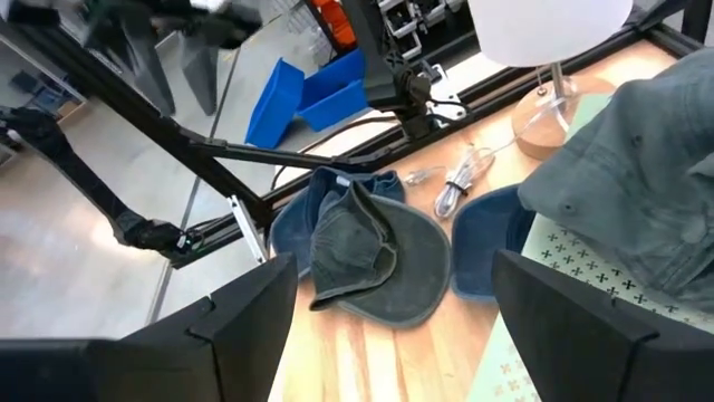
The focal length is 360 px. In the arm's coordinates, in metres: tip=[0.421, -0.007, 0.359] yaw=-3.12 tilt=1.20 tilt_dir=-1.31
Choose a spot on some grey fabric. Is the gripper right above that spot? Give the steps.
Grey fabric: at (623, 185)
Where the gripper would land: below the picture
Gap right in the picture ~ 0.098 m
Gap up in the picture ~ 0.094 m
Picture right, in the arm's axes = (cos(yaw), sin(yaw)) = (cos(-3.12), sin(-3.12)) = (-1.000, -0.022)
Picture up, in the arm's axes = (-sin(yaw), cos(yaw)) = (0.022, -1.000)
Move = gap right * picture right + gap up * picture up = 0.098 * (-1.000, -0.022) + 0.094 * (0.022, -1.000) = (-0.096, -0.096) m
Goal = tip + move = (0.421, -0.007) + (-0.096, -0.096) = (0.325, -0.103) m
Length of the move = sqrt((-0.096)**2 + (-0.096)**2) = 0.136 m
Lined up (within 0.02 m)? 0.136 >= 0.02, so no
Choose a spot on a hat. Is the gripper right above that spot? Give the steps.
Hat: at (380, 256)
Where the gripper would land: below the picture
Gap right in the picture ~ -0.157 m
Gap up in the picture ~ 0.249 m
Picture right, in the arm's axes = (cos(yaw), sin(yaw)) = (cos(-3.12), sin(-3.12)) = (-1.000, -0.022)
Picture up, in the arm's axes = (-sin(yaw), cos(yaw)) = (0.022, -1.000)
Move = gap right * picture right + gap up * picture up = -0.157 * (-1.000, -0.022) + 0.249 * (0.022, -1.000) = (0.162, -0.246) m
Goal = tip + move = (0.421, -0.007) + (0.162, -0.246) = (0.583, -0.253) m
Length of the move = sqrt(0.162**2 + (-0.246)**2) = 0.295 m
Lined up (within 0.02 m)? 0.295 >= 0.02, so no
